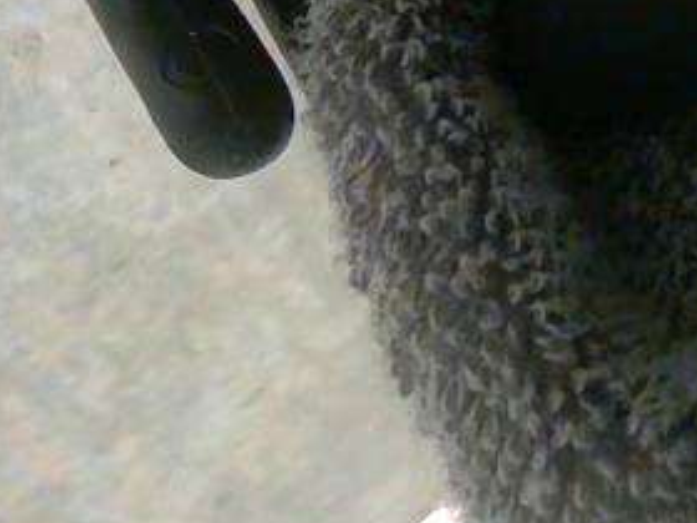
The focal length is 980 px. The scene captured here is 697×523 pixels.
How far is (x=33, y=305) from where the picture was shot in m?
0.630

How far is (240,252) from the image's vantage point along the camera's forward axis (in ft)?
2.149

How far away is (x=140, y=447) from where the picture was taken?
0.649 meters

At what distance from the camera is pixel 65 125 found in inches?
24.64

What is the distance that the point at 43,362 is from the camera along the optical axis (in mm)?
633

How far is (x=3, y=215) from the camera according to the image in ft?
2.041
